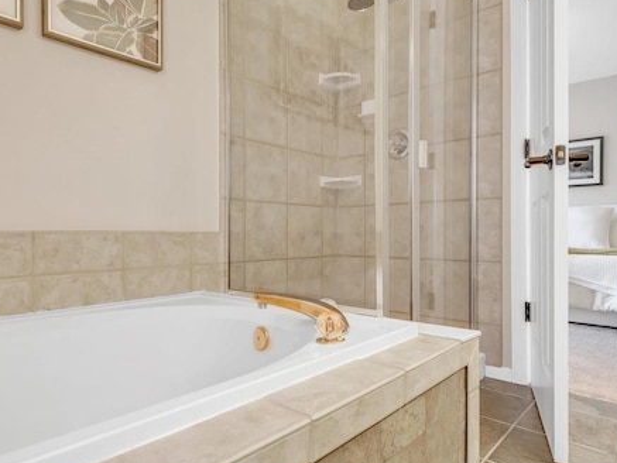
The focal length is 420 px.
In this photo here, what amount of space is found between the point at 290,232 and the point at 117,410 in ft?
3.82

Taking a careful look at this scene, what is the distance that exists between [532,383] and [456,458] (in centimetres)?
97

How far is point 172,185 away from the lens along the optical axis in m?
1.70

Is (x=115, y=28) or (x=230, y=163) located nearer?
(x=115, y=28)

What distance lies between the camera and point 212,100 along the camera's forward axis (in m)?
1.86

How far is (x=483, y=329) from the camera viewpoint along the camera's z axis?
6.67 feet

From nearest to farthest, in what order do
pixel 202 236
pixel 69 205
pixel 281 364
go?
pixel 281 364, pixel 69 205, pixel 202 236

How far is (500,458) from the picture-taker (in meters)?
1.30

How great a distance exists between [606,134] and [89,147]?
213 inches

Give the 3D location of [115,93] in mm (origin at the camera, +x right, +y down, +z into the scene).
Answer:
(-696, -493, 1500)

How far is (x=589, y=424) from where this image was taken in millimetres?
1538

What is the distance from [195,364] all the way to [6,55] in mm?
1090

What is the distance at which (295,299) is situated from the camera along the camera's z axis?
121 cm

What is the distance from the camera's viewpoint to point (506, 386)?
191cm

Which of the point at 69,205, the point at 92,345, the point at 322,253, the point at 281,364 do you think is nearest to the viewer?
the point at 281,364

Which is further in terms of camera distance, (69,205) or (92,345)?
(69,205)

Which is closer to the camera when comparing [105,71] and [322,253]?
[105,71]

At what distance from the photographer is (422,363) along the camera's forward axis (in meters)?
0.89

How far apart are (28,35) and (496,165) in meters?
1.89

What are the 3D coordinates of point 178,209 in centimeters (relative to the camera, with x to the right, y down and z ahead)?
(-54, -9, 172)

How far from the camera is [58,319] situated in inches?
46.9

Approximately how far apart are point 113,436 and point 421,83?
68.6 inches

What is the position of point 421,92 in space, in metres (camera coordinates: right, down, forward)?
(0.48, -0.59, 1.83)
